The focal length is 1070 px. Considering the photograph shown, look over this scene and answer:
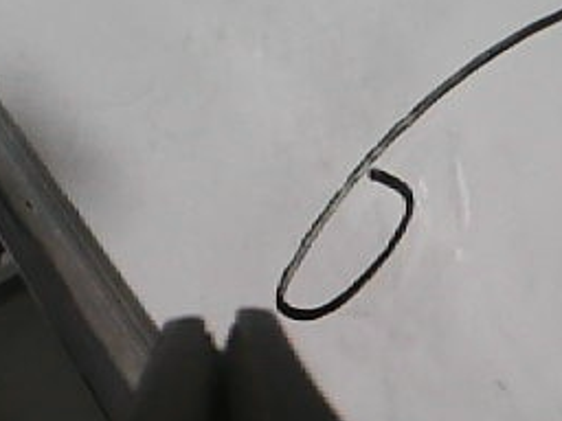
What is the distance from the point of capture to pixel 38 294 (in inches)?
14.94

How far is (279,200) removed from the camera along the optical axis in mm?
318

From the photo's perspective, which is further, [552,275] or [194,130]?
[194,130]

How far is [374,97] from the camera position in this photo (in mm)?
304

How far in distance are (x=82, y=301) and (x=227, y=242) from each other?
59 mm

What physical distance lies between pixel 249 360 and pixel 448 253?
0.186 m

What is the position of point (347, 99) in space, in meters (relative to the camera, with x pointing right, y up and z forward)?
(0.019, 0.032, 0.309)

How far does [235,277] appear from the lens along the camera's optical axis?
1.058 ft

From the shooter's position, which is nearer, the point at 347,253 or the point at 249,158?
the point at 347,253

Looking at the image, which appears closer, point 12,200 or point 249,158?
point 249,158

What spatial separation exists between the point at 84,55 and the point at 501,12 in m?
0.168

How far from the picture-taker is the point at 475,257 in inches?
10.85

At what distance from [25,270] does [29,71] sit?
0.078m

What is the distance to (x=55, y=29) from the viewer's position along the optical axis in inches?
15.84

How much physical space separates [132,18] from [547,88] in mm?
163

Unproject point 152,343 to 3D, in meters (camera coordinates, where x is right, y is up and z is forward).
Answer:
(-0.040, -0.041, 0.337)

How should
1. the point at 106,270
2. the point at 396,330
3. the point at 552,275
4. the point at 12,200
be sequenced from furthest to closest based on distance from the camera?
1. the point at 12,200
2. the point at 106,270
3. the point at 396,330
4. the point at 552,275

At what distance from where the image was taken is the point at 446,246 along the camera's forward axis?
0.924ft

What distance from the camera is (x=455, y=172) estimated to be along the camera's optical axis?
0.283 meters

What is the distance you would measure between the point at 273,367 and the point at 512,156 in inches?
7.37

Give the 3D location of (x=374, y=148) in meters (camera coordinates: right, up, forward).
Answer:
(0.026, 0.017, 0.301)

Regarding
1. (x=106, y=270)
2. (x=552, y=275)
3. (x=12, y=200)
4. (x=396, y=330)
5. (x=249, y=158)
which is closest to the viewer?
(x=552, y=275)

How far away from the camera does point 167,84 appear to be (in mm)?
358
